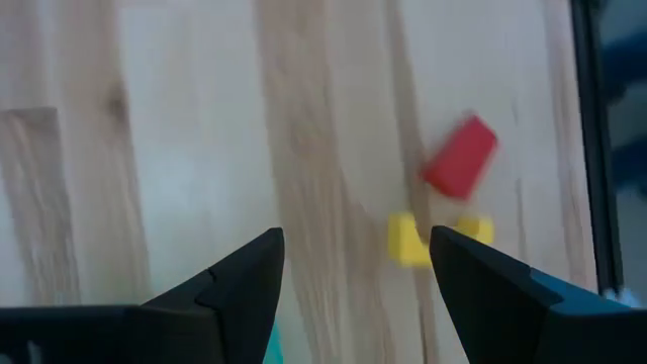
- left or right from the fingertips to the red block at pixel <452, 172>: right
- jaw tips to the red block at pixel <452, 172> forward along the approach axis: 10.8 centimeters
